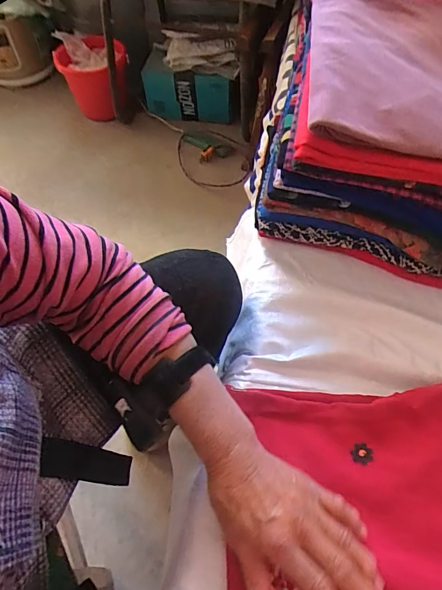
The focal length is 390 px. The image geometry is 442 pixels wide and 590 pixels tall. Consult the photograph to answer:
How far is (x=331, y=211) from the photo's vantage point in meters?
0.487

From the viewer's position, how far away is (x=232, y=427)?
0.349 meters

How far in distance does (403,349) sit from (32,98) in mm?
1470

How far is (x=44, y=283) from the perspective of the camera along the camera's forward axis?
0.988ft

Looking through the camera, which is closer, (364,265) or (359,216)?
(359,216)

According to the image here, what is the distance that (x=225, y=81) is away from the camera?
3.755 ft

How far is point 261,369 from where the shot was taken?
0.458 meters

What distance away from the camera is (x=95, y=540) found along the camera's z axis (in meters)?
0.698

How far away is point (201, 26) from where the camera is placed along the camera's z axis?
1.129m

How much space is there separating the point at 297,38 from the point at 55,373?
845 millimetres

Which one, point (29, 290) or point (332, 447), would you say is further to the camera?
point (332, 447)

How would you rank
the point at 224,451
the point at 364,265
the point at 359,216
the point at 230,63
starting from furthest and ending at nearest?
the point at 230,63 → the point at 364,265 → the point at 359,216 → the point at 224,451

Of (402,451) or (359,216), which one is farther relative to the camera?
(359,216)

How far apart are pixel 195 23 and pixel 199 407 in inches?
47.65

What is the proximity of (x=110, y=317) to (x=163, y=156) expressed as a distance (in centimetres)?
100.7

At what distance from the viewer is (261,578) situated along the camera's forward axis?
317 millimetres

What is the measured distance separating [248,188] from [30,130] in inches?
37.56

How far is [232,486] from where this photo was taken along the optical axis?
33.0 cm

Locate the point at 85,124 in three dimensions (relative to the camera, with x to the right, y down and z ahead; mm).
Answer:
(-451, -570, 1291)

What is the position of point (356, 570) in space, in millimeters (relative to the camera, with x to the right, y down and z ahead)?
(109, 223, 313)

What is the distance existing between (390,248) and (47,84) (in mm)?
1374

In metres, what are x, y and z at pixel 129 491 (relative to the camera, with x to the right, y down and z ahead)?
(-0.174, 0.374, 0.738)

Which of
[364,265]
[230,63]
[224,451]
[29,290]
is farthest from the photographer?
[230,63]
